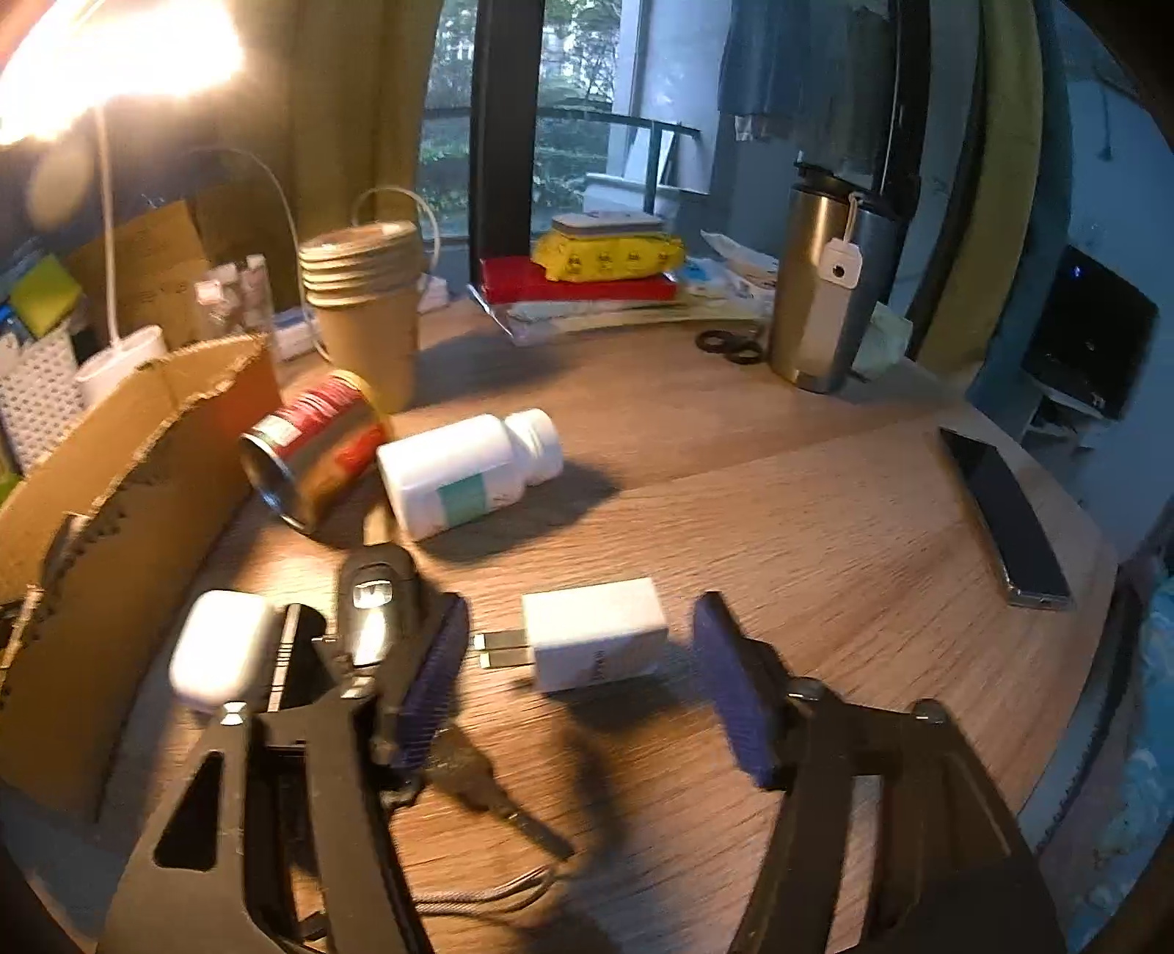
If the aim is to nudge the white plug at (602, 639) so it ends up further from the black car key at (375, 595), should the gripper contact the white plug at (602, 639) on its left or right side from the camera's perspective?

left

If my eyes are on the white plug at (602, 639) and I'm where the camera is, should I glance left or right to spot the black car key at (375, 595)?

left

